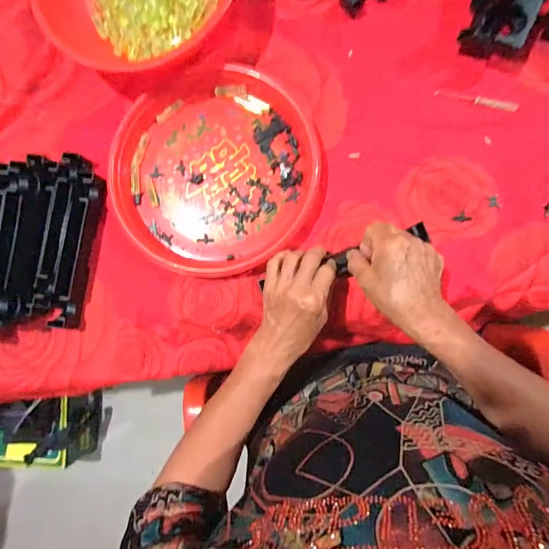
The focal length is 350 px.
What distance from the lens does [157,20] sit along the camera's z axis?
1.468 ft

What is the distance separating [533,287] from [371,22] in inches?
14.59

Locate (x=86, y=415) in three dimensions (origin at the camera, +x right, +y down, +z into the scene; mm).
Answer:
(-512, 384, 956)

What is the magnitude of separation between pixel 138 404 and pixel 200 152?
0.85 meters

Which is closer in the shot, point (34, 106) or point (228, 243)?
point (228, 243)

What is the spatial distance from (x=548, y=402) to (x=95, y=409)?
3.423ft

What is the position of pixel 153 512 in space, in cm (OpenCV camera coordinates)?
(-10.9, 21.4, 31.7)

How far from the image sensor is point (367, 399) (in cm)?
33.5

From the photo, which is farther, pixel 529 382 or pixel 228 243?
pixel 228 243

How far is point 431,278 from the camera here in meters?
0.33

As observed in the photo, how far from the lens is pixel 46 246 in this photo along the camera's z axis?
1.425ft

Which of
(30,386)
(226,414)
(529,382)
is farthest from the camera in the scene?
(30,386)

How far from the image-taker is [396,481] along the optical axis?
0.24m

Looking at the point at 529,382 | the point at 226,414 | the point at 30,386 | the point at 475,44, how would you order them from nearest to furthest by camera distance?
the point at 529,382, the point at 226,414, the point at 475,44, the point at 30,386

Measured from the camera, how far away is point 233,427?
0.37 meters

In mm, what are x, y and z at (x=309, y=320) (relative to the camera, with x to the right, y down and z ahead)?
(35, 46, 353)

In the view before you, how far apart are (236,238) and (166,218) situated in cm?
9.4

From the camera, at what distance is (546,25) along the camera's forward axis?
408mm

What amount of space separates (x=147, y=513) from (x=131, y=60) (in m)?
0.52

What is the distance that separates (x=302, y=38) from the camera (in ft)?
1.48

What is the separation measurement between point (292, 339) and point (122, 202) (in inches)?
10.55

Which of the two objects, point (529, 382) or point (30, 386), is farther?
point (30, 386)

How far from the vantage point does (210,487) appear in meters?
0.35
